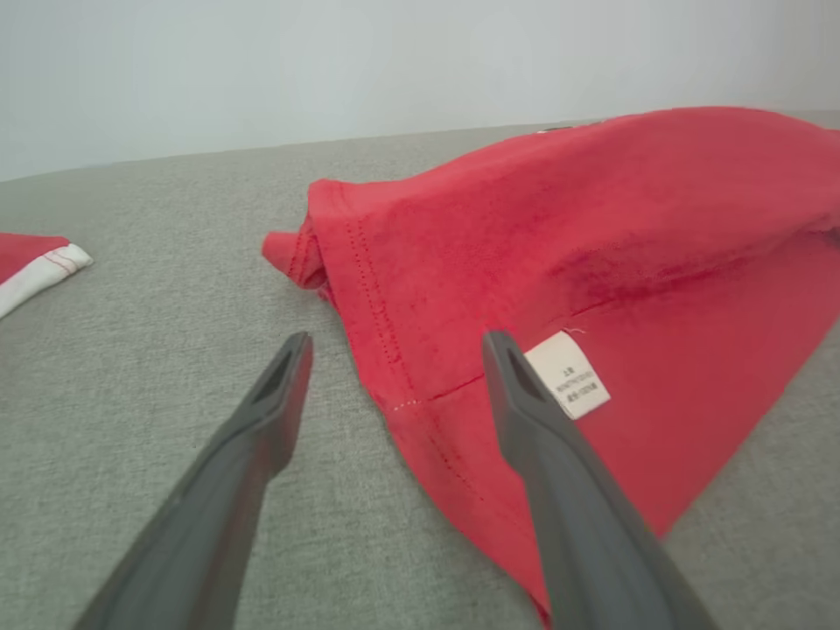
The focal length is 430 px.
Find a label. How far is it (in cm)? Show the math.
Position in the image: (567, 373)
Edge pixels: (544, 340), (591, 410)
Span in the image = sqrt((591 - 544)^2 + (410 - 340)^2) = 84 px
Physical span ≈ 3.2 cm
Depth = focal length * physical span / span in the image = 430 * 3.2 / 84 = 16.4 cm
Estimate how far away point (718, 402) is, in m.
0.165
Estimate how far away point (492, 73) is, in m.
0.528
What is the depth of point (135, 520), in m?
0.139
